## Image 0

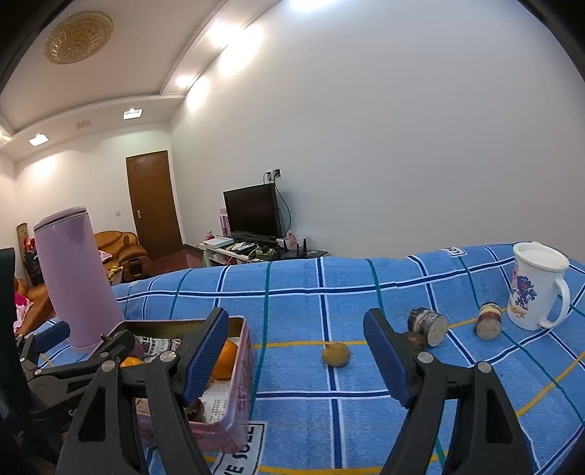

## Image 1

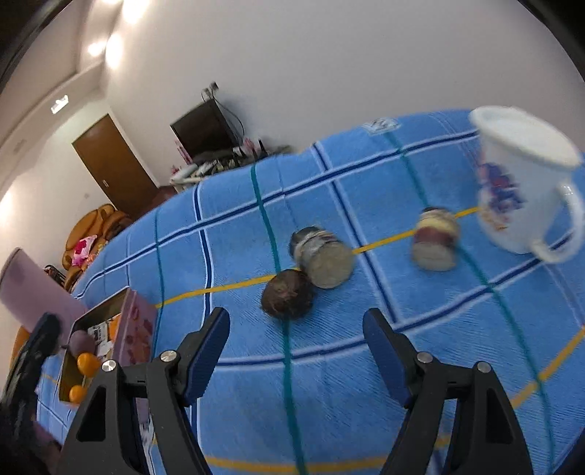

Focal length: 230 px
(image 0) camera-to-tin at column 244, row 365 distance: 18 cm
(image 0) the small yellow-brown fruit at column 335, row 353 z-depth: 21 cm
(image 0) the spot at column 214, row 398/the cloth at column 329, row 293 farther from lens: The cloth at column 329, row 293
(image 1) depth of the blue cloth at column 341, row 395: 11 cm
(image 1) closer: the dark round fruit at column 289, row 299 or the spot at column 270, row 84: The dark round fruit at column 289, row 299
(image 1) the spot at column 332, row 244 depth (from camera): 15 cm
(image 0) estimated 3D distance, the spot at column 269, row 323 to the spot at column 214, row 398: 13 cm
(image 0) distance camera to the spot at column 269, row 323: 29 cm
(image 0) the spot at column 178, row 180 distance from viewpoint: 358 cm
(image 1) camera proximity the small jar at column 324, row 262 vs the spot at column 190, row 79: The small jar at column 324, row 262
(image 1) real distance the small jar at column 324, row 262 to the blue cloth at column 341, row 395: 9 cm
